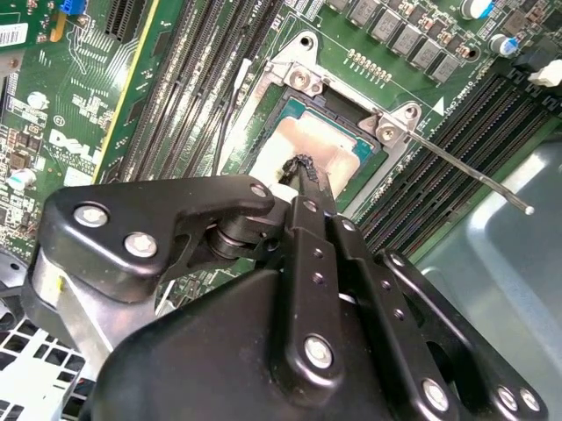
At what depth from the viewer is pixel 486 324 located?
0.491 ft

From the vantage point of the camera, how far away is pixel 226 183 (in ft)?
0.36

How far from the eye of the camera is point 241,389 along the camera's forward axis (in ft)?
0.19

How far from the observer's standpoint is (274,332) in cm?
7.0

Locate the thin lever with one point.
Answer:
(470, 173)

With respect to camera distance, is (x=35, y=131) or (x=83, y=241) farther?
(x=35, y=131)

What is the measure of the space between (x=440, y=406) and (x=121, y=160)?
15.6 cm

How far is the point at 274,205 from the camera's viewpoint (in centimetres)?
11.9

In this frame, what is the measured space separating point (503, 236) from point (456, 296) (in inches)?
1.45

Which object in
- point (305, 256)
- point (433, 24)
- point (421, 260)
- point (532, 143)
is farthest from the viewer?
point (421, 260)

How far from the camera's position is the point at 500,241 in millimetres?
165

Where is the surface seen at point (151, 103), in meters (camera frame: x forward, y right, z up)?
(0.154, -0.057, 0.047)

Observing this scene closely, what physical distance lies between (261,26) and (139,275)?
115mm

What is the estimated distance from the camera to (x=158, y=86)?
0.15 metres

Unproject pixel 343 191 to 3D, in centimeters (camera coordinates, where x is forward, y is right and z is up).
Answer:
(17.8, 3.3, 0.8)

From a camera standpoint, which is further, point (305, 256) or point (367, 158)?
point (367, 158)

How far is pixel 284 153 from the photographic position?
162mm

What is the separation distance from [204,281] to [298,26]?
0.496 feet
